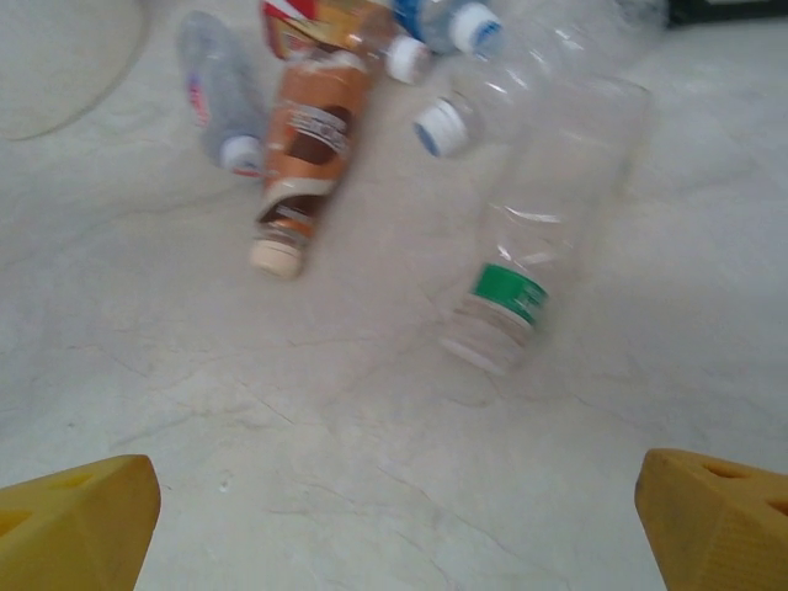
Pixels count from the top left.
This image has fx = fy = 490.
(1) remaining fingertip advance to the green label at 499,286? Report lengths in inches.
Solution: 6.0in
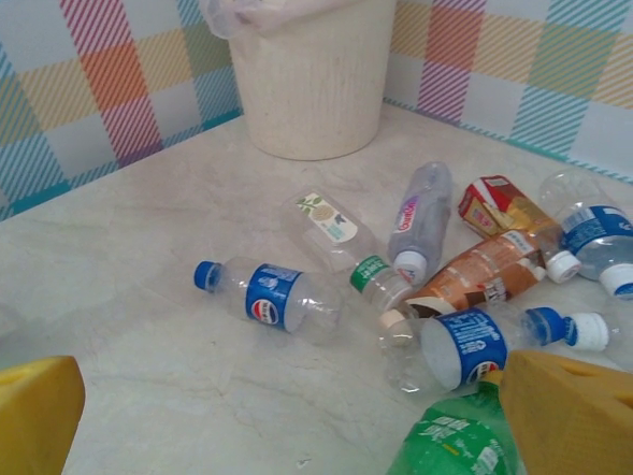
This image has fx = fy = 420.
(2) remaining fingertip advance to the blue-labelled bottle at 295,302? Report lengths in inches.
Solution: 9.2in
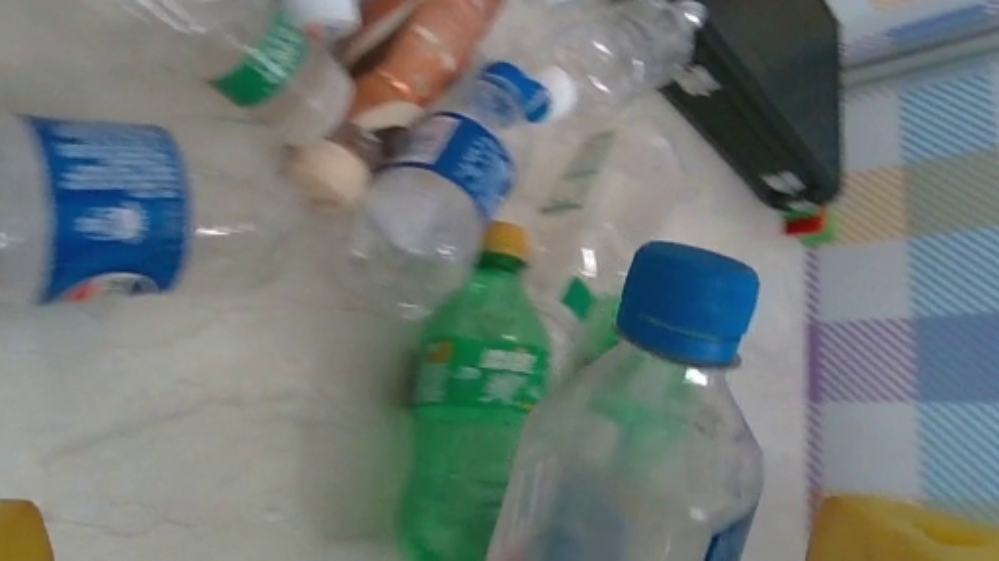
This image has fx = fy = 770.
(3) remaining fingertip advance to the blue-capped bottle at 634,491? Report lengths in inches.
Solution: 2.4in
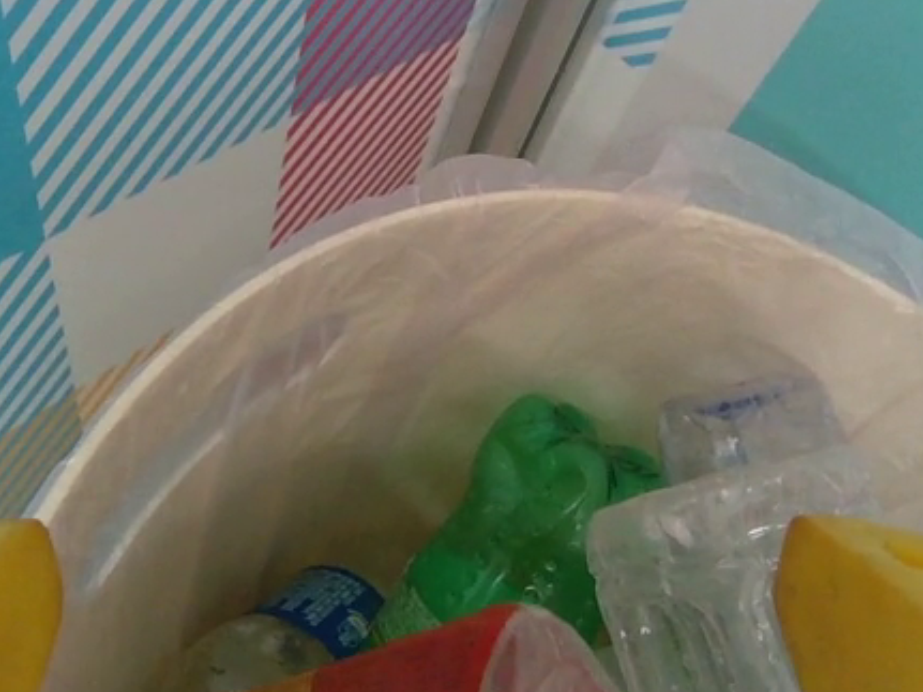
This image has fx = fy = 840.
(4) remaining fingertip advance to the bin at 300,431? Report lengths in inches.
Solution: 5.0in
